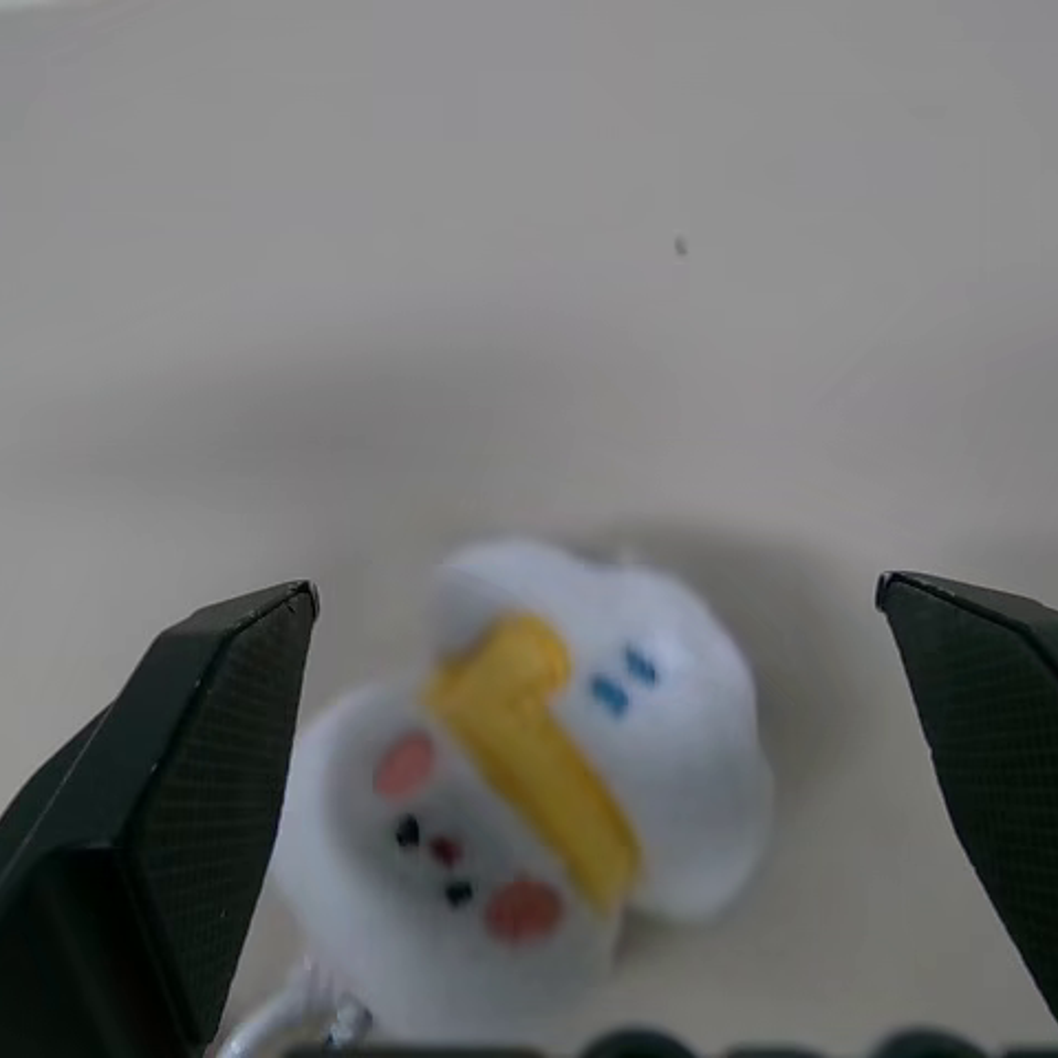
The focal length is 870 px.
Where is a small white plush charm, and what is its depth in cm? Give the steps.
Position in the image: (527, 794)
Edges: (340, 979), (709, 610)
Size in pixels = √((709 − 340)² + (979 − 610)²) = 522 px
Real size ≈ 7.5 cm
Distance = focal length × real size ÷ size in pixels = 870 × 7.5 ÷ 522 = 12.5 cm
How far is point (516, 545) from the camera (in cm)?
14.3
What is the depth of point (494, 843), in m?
0.12
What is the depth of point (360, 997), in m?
0.12
